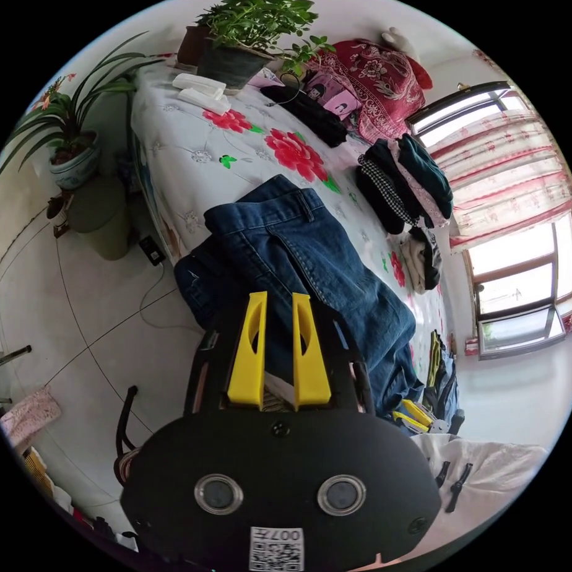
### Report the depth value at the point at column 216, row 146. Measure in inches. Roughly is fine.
Its depth is about 10 inches.

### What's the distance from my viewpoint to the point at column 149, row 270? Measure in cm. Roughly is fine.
About 80 centimetres from the camera.

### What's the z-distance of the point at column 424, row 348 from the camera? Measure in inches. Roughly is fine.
It's 29 inches away.

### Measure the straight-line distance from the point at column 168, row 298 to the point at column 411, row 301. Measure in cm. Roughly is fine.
Estimated: 124 centimetres.

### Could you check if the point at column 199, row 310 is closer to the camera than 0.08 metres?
No.

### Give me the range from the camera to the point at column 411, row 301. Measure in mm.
674 millimetres.

